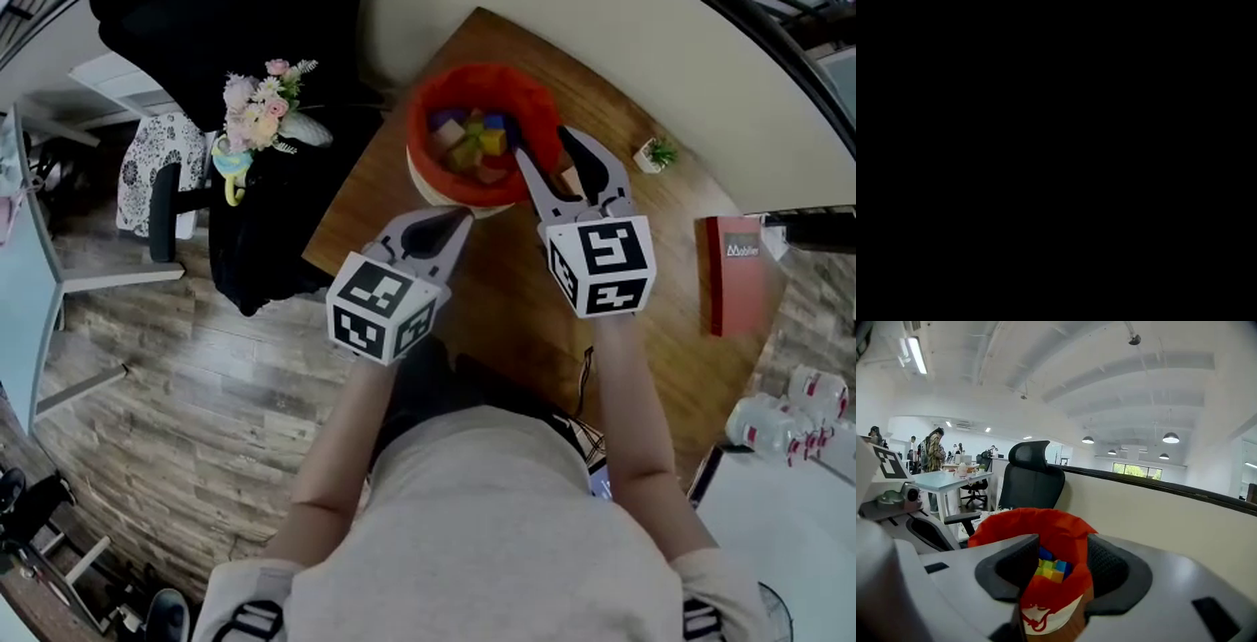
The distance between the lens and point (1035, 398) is 12 ft.
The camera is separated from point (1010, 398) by 11 ft.
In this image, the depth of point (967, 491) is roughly 7 ft.
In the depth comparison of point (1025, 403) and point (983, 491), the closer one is point (983, 491).
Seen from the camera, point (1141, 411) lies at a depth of 9 ft.
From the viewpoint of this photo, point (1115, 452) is 17 ft away.
